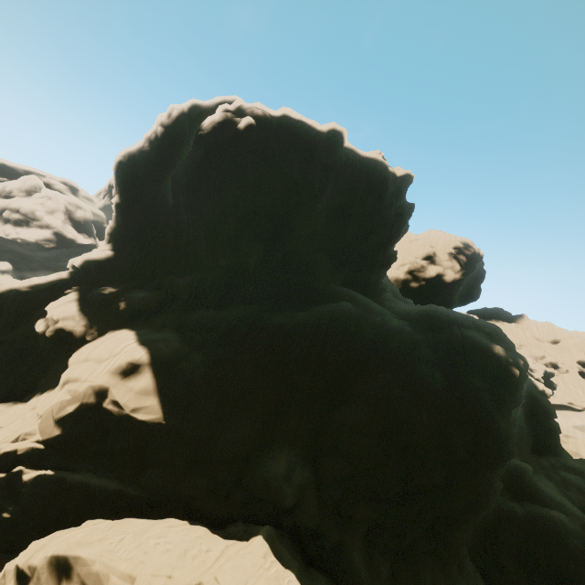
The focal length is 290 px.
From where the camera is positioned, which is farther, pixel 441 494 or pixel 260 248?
pixel 260 248

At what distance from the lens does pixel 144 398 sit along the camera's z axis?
68.9 feet

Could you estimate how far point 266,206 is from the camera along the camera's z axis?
2969 cm

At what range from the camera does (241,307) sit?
98.1 ft

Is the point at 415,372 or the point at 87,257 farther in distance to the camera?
the point at 87,257

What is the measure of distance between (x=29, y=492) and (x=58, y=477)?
4.69 feet

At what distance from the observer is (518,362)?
24828mm

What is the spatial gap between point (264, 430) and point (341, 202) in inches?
1029

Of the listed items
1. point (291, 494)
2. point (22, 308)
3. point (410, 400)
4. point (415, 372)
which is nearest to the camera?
point (291, 494)

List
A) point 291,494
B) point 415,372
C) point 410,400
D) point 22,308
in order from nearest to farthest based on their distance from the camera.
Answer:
point 291,494, point 410,400, point 415,372, point 22,308

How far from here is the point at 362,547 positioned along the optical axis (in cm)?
1991

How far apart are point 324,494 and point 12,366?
27.7 metres

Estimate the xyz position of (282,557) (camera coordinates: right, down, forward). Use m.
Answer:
(-0.54, 14.83, 16.39)

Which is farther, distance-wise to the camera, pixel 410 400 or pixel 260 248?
pixel 260 248

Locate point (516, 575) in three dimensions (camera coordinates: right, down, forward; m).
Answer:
(17.13, 21.60, 22.33)

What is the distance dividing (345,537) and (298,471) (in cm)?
495

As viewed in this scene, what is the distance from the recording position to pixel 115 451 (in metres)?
20.3

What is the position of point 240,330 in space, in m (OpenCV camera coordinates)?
(-4.97, 3.65, 28.14)

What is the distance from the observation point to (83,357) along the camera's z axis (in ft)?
75.7

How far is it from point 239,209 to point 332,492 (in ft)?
84.0

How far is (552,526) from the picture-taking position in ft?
76.5

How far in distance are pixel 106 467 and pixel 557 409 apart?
77.9 meters

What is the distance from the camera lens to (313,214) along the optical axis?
3200cm
